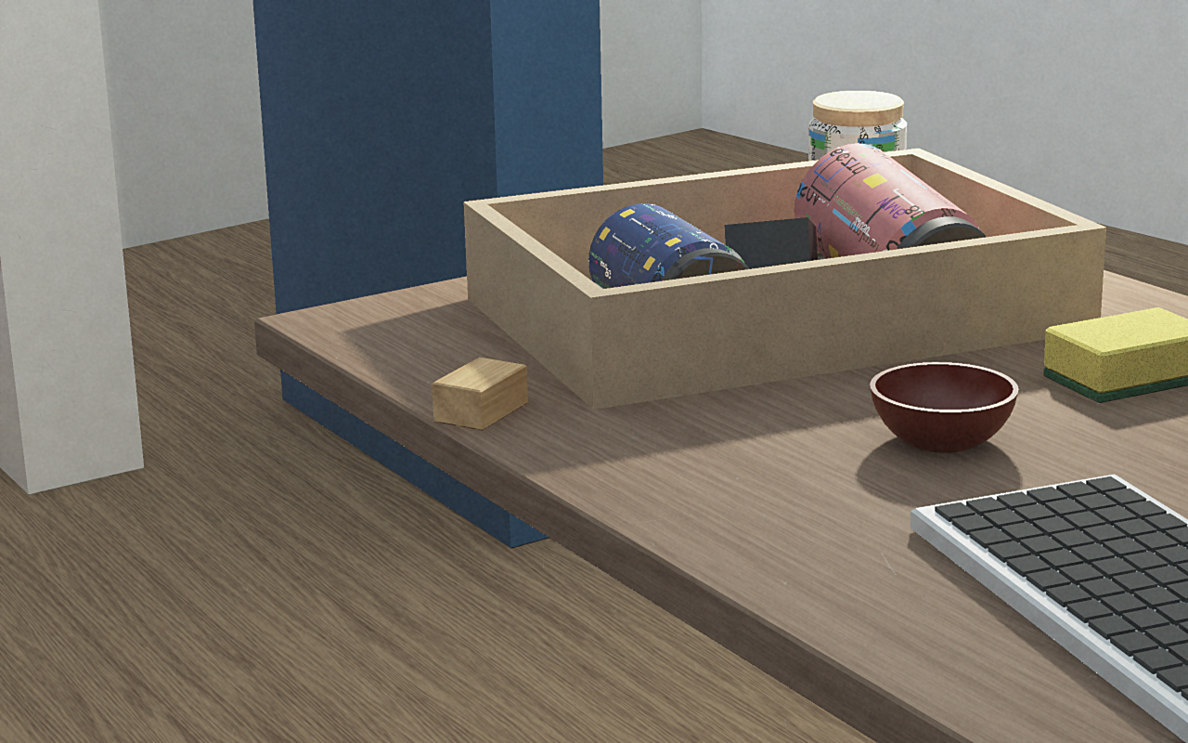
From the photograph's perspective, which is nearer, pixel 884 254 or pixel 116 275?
pixel 884 254

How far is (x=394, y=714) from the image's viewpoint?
114.94 inches

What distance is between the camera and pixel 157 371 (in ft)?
14.113

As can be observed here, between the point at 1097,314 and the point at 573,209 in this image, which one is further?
the point at 573,209

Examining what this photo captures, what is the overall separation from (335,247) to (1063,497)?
2.723 meters

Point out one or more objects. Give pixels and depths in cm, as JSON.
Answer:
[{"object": "block", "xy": [480, 393], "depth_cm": 131.6}]

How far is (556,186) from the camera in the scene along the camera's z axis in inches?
129.60

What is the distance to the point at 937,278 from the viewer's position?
142.2cm

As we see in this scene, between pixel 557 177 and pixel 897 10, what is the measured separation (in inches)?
98.88

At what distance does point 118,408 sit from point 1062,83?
2.575 m

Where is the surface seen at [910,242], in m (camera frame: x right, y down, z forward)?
(0.216, -0.088, 1.448)

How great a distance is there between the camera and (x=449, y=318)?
1.544 meters

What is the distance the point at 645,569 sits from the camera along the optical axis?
115.2 cm

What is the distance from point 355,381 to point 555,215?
0.236m

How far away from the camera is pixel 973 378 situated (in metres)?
1.313

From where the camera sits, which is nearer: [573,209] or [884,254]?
[884,254]

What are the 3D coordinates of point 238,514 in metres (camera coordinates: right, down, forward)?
(-0.601, 0.243, 3.594)

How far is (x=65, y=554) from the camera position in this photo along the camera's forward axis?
345.3 centimetres
